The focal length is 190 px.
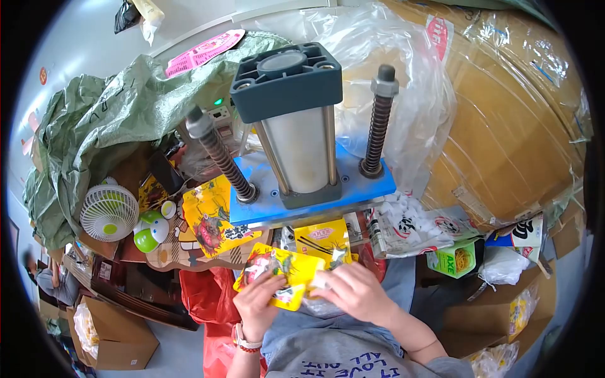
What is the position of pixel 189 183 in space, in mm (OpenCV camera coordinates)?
(-418, -7, 615)

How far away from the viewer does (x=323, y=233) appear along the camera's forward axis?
0.409 meters

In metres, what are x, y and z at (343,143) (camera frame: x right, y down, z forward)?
(0.057, -0.061, 0.275)

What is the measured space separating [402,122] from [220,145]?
192 mm

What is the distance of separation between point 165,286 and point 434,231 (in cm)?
185.0

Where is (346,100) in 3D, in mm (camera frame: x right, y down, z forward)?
(52, -105, 219)

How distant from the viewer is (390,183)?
0.253 m

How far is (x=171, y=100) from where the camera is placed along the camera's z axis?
0.278m

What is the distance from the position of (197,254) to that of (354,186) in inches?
19.13

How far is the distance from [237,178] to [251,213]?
0.055 metres

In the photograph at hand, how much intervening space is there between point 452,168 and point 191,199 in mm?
606

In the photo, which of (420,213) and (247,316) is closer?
(247,316)

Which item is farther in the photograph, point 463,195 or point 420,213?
point 420,213

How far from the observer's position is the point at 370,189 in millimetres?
252

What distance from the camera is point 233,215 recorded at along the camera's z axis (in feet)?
0.845

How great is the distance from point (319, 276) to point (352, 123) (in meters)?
0.224

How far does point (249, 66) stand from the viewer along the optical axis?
0.136 metres

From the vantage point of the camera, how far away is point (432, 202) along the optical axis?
33.5 cm

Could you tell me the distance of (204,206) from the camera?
474 millimetres

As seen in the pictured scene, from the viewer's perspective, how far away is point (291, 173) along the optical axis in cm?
19.7
